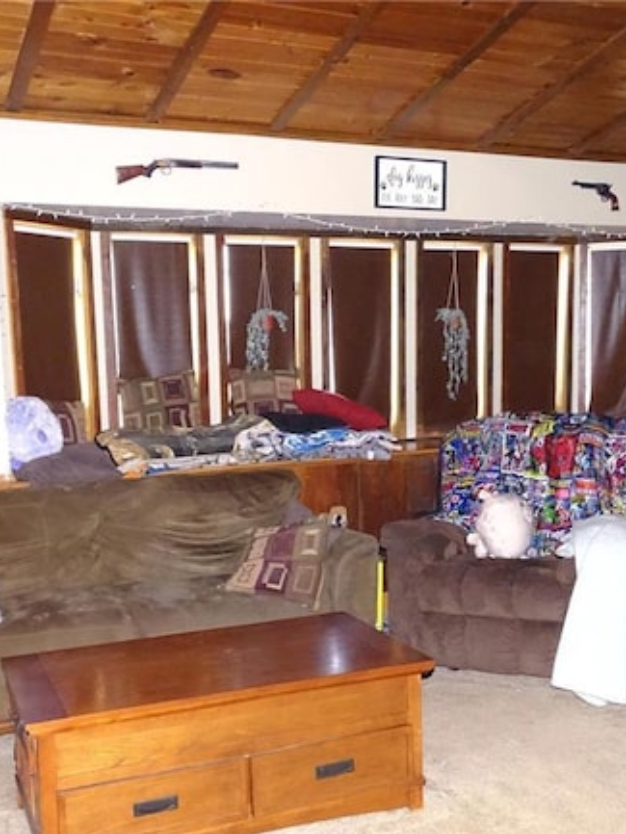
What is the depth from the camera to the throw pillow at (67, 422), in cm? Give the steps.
Opposite edges: (67, 400), (67, 444)
True size across the view: about 21.6 cm
Apparent size = 444 - 400 = 44 px
Focal length: about 1020 px
Distance from the camera = focal length * true size / apparent size = 1020 * 21.6 / 44 = 500.7 cm
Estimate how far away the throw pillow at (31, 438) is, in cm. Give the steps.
Opposite edges: (19, 395), (19, 470)
True size across the view: about 33.5 cm
Apparent size = 470 - 395 = 75 px
Distance from the camera = focal length * true size / apparent size = 1020 * 33.5 / 75 = 455.6 cm
